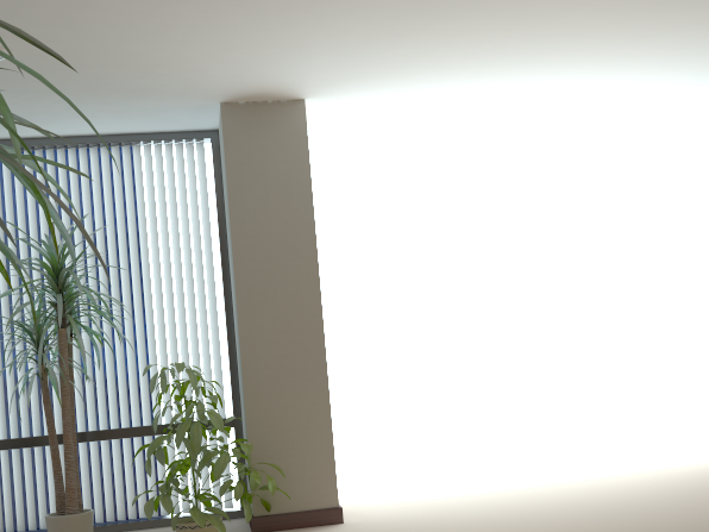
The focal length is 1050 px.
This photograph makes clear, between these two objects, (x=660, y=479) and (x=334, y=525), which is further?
(x=660, y=479)

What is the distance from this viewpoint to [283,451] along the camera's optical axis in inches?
290

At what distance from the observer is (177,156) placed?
27.7ft

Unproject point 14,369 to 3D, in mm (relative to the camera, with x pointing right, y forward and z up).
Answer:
(-2591, 8130, -796)

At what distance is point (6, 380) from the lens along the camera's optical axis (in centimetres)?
811

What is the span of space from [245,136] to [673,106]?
3710 mm

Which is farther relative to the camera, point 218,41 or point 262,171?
point 262,171

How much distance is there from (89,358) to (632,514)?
422cm

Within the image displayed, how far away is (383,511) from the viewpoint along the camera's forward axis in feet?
25.5

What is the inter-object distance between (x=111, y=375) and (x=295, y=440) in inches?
67.3

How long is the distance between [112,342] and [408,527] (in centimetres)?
286

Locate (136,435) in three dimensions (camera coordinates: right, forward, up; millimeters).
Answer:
(-1668, 8072, -1297)

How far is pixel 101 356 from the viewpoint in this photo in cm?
816

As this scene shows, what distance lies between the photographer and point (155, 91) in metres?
7.13

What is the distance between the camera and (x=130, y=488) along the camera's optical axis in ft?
26.6

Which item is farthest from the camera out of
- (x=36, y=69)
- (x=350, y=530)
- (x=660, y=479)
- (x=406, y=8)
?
(x=660, y=479)

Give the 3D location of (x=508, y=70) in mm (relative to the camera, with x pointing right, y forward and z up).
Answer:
(1068, 7284, 1347)

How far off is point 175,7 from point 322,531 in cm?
356

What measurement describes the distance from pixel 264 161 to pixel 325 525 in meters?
2.61

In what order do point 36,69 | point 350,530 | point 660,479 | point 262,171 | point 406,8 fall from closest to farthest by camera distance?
point 406,8 → point 36,69 → point 350,530 → point 262,171 → point 660,479

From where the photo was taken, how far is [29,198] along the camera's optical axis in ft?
27.1

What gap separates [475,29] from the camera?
6300mm

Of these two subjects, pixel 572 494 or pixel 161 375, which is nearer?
pixel 161 375
